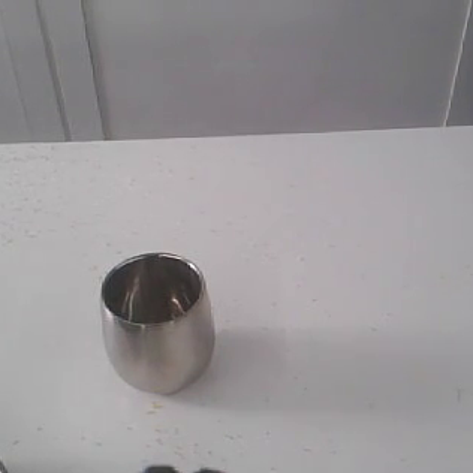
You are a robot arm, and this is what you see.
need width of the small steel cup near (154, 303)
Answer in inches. 2.8 inches
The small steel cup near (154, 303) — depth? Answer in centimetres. 50.3 centimetres
